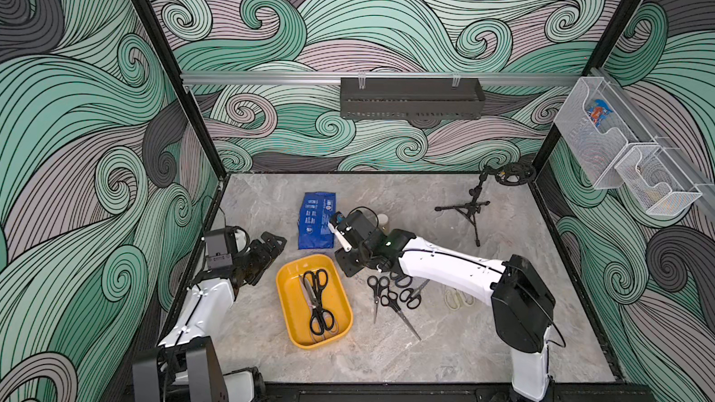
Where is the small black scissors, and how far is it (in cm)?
(413, 297), 92.3 cm
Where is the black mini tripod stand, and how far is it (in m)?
(522, 175), 0.835 m
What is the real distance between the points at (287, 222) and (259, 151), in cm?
29.7
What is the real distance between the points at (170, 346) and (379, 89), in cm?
81.4
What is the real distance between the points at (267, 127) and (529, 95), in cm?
86.4
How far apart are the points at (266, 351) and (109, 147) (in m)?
0.601
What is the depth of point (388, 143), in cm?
118.7
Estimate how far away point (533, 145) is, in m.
1.183
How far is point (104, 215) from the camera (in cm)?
71.2
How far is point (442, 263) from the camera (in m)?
0.559
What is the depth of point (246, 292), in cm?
94.6
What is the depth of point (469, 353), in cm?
82.7
